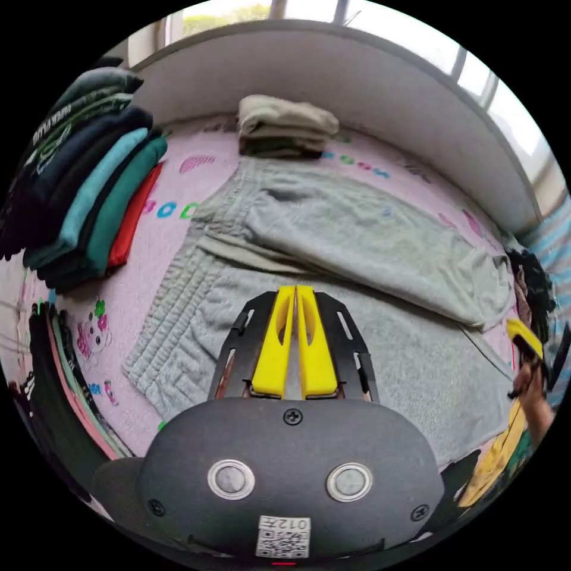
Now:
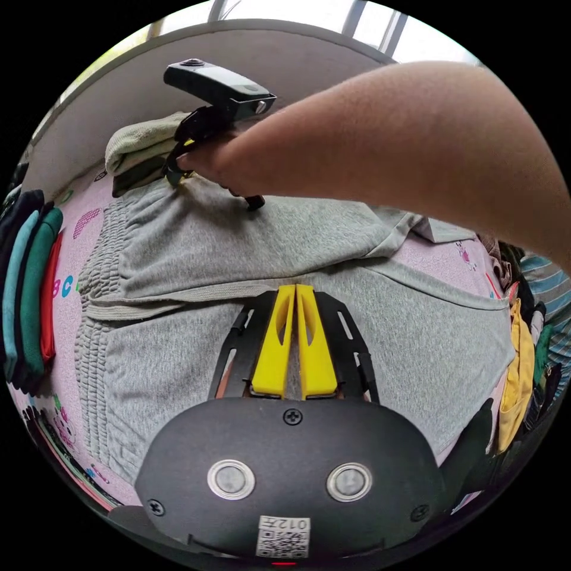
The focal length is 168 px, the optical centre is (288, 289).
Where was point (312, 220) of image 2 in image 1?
[405, 244]
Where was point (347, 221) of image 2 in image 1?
[428, 255]
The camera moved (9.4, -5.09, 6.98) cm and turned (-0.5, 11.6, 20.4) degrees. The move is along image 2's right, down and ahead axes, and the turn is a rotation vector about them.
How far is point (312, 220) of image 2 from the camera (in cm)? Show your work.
In image 1: (405, 244)
Lens distortion: too large to triangulate
Estimated depth: about 26.1 cm
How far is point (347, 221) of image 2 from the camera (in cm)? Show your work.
In image 1: (428, 255)
Lens distortion: too large to triangulate
Estimated depth: about 25.9 cm
